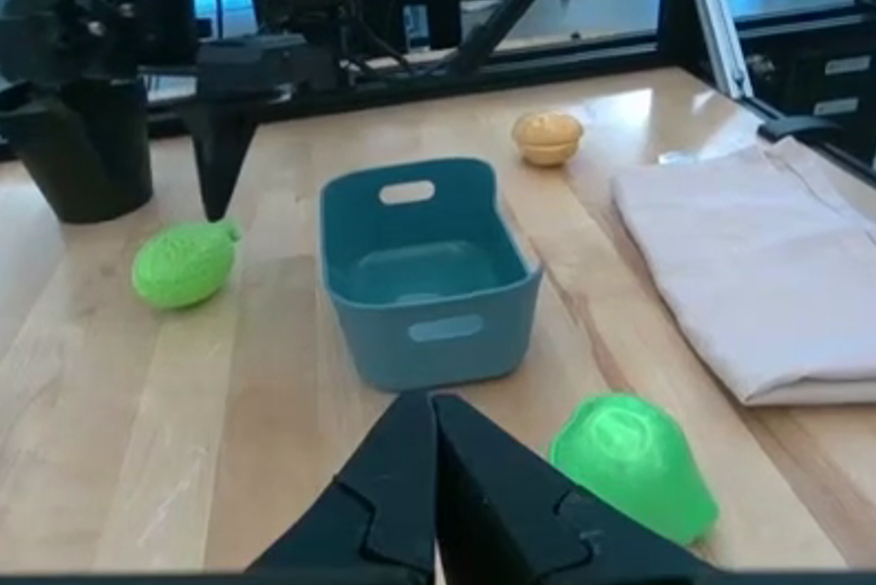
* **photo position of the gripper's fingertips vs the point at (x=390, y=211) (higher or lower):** lower
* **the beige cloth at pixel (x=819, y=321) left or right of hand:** right
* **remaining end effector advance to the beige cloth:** 22cm
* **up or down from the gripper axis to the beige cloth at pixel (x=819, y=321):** down
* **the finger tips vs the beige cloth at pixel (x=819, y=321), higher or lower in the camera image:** lower
